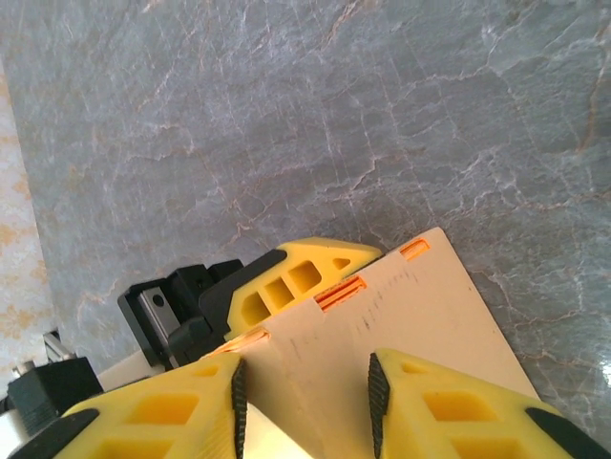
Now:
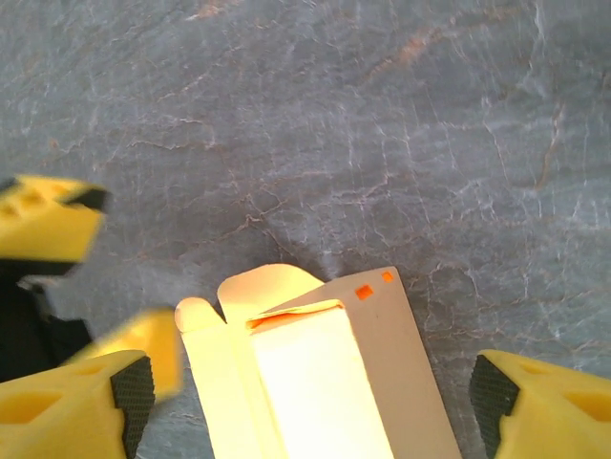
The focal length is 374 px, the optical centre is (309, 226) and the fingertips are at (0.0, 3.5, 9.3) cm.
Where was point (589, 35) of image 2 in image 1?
out of view
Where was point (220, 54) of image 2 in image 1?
[178, 44]
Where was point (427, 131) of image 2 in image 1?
[413, 92]
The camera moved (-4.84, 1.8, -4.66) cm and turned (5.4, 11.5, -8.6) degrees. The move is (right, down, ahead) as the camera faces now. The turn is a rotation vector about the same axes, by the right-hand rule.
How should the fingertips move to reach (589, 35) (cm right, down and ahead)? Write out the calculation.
Match in image 1: out of view, so can't triangulate
Depth by eye: about 17.2 cm
Right of the camera = (x - centre x) * depth / focal length = (589 - 309) * 17.2 / 374 = 12.9 cm
Down from the camera = (y - centre y) * depth / focal length = (35 - 226) * 17.2 / 374 = -8.8 cm
From the fingertips = (right, down, depth) - fingertips = (12.9, -8.8, 17.2) - (0.0, 3.5, 9.3) = (12.9, -12.3, 7.9) cm
If I closed now, would that point be between the fingertips? no
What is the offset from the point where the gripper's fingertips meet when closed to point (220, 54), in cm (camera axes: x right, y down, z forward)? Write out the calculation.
Match in image 1: (178, 44)
Lens distortion: small
With the camera's turn undone = (178, 44) rotated by (-5.4, -11.5, 8.6) degrees = (123, 49)
Shift in x = 123 - 220 = -97 px
Pixels from centre = 123 - 309 = -186 px
Depth = (focal length * move right - pixels from centre * move ahead) / shift = (374 * (-4.84) - (-186) * (-4.66)) / (-97) = (-1810.16 - 866.76) / (-97) = -2676.92 / (-97) = 27.6 cm
Right of the camera = (x - centre x) * depth / focal length = (220 - 309) * 27.6 / 374 = -6.6 cm
Down from the camera = (y - centre y) * depth / focal length = (54 - 226) * 27.6 / 374 = -12.7 cm
From the fingertips = (right, down, depth) - fingertips = (-6.6, -12.7, 27.6) - (0.0, 3.5, 9.3) = (-6.6, -16.2, 18.3) cm
If I closed now, would that point be between the fingertips? no
